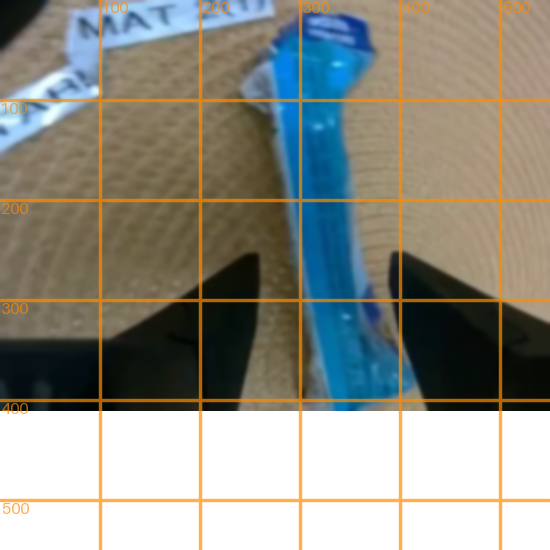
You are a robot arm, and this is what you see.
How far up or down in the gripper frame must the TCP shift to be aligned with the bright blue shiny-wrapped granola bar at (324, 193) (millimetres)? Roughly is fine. up by 26 mm
